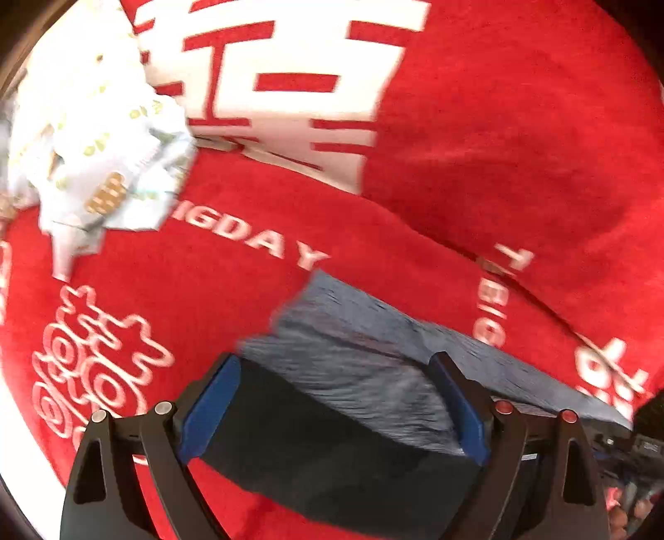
the point at (345, 408) range from camera ... 17 centimeters.
the point at (240, 477) depth estimate ... 13 centimeters.
the point at (221, 247) vs the point at (407, 457) closest ... The point at (407, 457).
point-to-point distance the point at (407, 457)–the point at (345, 408) ... 6 centimeters.
